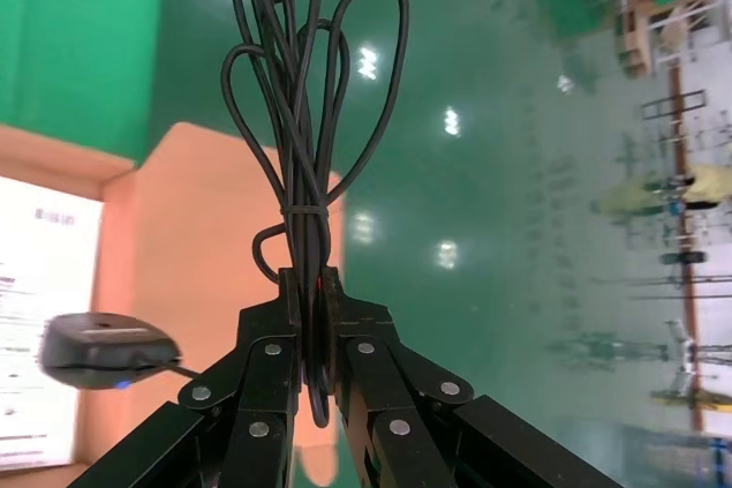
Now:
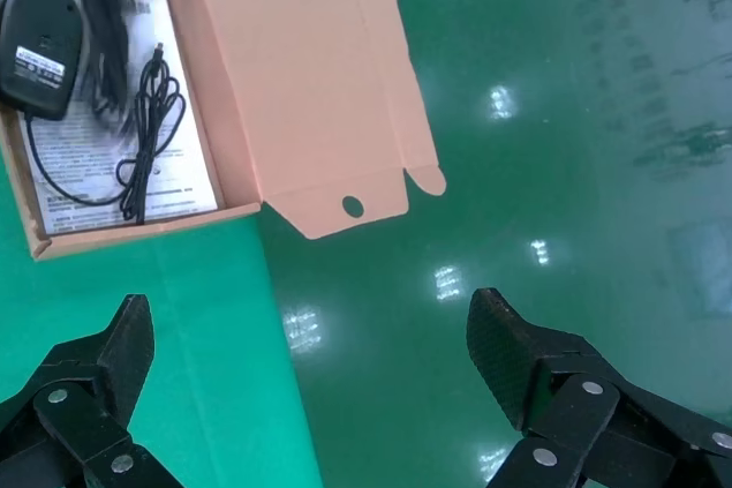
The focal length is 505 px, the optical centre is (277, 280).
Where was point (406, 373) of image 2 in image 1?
out of view
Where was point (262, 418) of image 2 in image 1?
out of view
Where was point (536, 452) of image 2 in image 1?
on the gripper
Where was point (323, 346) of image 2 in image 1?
out of view
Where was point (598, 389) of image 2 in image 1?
on the gripper
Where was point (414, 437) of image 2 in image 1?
out of view
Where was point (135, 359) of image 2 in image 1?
on the gripper
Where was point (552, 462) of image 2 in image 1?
on the gripper
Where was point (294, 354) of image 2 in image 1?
out of view
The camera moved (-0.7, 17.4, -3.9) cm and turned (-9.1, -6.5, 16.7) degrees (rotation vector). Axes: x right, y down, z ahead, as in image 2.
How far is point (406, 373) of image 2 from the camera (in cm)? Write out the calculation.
In image 1: out of view, so can't triangulate
Estimated depth ≈ 59.4 cm
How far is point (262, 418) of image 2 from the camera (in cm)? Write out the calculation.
In image 1: out of view, so can't triangulate
Estimated depth ≈ 46.6 cm
